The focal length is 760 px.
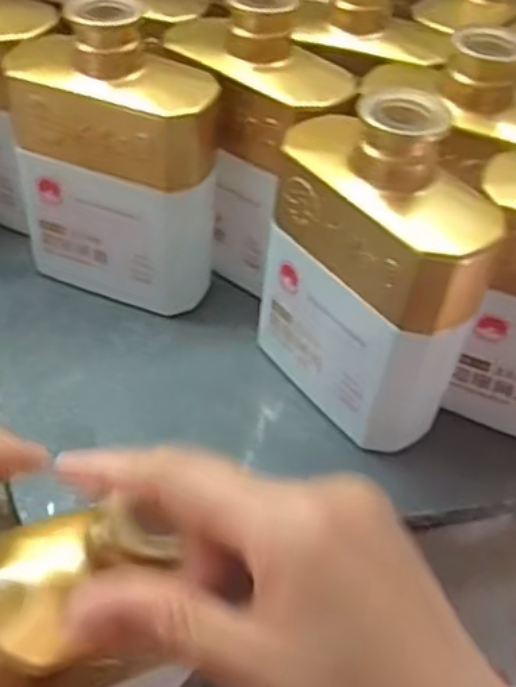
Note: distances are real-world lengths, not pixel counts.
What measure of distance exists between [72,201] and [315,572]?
29.7 cm

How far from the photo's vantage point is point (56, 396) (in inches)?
16.40

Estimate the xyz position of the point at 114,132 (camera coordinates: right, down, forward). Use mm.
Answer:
(-72, -105, 381)

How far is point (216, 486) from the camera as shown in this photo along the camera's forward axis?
0.20 meters

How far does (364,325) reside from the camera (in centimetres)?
35.8

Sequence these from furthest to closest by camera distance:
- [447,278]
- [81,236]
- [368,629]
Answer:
[81,236] > [447,278] > [368,629]

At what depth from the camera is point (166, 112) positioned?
14.63 inches

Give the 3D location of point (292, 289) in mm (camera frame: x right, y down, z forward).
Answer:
(17, -28, 395)

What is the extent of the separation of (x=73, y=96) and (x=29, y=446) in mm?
220

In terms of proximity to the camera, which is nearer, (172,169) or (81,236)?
(172,169)

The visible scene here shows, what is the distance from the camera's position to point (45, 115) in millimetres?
390

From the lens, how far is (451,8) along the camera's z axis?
1.574 feet

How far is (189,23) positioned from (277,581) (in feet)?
1.12

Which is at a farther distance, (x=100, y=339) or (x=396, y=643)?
(x=100, y=339)

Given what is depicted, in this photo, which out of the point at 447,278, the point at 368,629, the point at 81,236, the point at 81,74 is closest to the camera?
the point at 368,629

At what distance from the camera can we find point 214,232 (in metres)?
0.47

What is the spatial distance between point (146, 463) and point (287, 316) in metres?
0.21

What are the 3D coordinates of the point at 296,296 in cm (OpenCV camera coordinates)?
(1.9, -2.4, 39.5)

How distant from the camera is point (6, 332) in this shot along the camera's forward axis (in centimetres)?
44.7

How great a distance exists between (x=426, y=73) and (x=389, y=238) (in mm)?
137

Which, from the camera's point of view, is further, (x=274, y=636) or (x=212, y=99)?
(x=212, y=99)

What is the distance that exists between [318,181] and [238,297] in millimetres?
146

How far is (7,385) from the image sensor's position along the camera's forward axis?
16.44 inches
